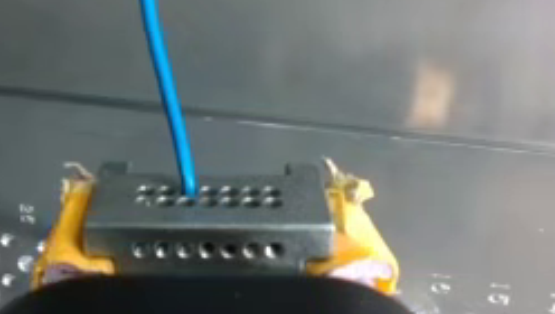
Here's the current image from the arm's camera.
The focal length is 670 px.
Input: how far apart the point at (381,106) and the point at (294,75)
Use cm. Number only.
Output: 3.7
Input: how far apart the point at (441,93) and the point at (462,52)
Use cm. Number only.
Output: 1.6
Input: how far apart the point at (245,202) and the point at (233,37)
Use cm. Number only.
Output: 17.0
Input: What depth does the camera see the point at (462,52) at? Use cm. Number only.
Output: 25.7
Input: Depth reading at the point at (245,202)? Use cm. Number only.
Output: 11.9
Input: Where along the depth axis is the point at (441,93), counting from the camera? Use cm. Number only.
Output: 26.2
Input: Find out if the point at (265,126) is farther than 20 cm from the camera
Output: yes
